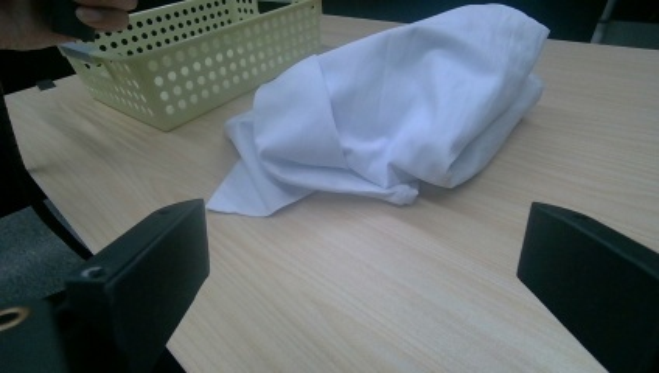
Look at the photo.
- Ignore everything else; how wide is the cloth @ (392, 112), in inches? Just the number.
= 4.9
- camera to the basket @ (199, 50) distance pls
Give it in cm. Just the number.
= 35.4
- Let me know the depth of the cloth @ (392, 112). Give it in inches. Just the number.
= 9.7
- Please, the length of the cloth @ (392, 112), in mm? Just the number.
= 252
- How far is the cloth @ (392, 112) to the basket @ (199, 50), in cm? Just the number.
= 23.0
